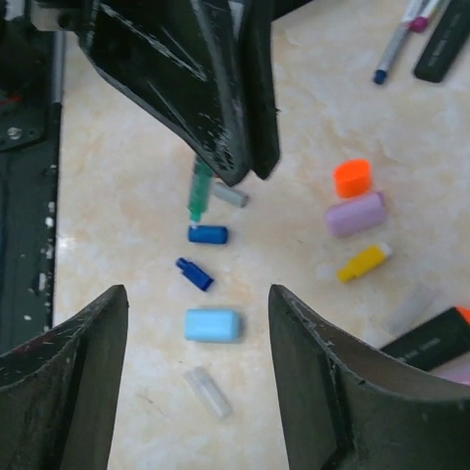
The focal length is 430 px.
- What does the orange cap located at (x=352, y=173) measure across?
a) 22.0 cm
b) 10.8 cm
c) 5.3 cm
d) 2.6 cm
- d
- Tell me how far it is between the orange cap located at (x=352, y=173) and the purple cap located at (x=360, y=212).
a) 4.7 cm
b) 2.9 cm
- b
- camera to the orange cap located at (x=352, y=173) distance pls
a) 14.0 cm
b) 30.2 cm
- b
